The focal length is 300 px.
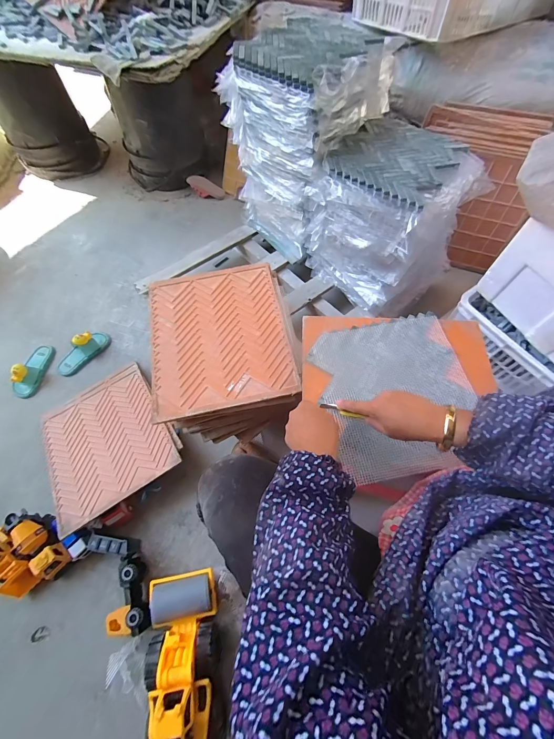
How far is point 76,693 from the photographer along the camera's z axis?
523 millimetres

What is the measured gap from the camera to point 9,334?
0.888 meters

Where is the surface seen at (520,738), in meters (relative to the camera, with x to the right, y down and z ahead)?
(0.102, 0.154, 0.128)

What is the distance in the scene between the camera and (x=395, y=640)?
277 millimetres

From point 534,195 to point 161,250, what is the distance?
3.428 ft

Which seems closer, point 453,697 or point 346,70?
point 453,697

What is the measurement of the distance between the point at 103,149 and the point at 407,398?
5.089 feet

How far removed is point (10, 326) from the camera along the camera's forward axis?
0.901 metres

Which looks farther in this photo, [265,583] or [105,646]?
[105,646]

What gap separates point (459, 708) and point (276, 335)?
0.562m

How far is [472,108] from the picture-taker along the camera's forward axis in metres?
0.893

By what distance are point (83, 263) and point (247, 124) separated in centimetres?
70.8

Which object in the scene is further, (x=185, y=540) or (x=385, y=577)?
(x=185, y=540)

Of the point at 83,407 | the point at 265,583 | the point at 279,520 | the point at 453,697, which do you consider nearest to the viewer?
the point at 453,697

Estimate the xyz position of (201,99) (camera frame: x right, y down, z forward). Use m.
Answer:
(-0.317, -1.136, 1.281)

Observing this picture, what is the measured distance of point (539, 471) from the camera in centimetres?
31.0

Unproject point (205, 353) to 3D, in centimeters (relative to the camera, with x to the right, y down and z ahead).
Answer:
(-15.0, -3.2, 63.6)

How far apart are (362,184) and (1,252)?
115.7cm

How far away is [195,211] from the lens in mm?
1165

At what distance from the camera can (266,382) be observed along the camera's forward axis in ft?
2.005

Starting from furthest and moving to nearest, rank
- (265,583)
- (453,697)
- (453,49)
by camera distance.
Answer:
1. (453,49)
2. (265,583)
3. (453,697)

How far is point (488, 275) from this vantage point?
668mm

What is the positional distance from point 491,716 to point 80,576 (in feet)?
2.461
